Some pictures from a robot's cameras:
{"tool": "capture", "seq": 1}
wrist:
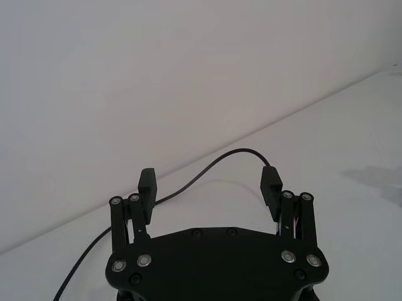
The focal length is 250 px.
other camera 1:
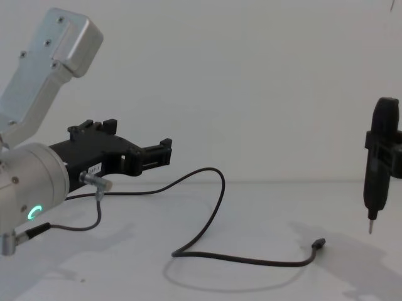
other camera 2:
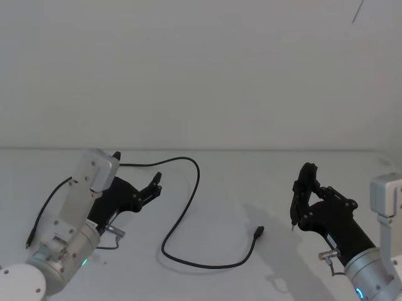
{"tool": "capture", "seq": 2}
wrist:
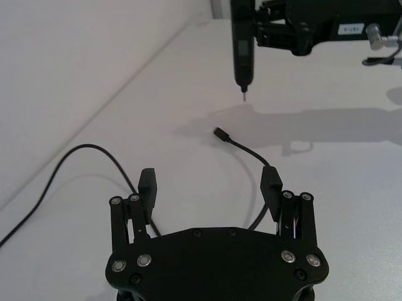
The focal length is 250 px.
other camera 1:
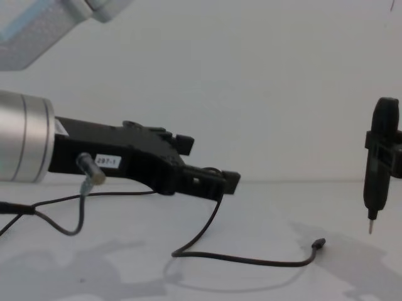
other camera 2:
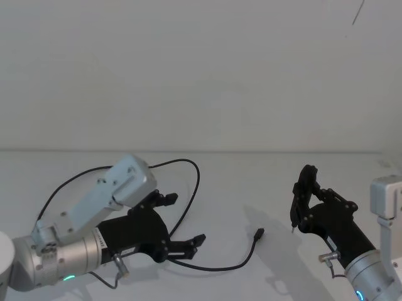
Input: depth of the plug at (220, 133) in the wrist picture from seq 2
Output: 41.0 centimetres
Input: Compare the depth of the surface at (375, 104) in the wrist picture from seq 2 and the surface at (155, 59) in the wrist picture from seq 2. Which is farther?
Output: the surface at (155, 59) in the wrist picture from seq 2
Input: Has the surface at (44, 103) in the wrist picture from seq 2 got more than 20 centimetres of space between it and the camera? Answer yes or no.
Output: yes
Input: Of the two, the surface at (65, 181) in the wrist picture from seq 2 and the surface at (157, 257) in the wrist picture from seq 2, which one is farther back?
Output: the surface at (65, 181) in the wrist picture from seq 2
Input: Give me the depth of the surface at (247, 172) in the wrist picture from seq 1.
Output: 42.5 centimetres
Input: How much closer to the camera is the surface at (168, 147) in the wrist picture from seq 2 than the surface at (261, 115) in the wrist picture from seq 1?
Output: 9.8 centimetres
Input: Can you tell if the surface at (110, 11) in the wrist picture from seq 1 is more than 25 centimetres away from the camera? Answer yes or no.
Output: yes
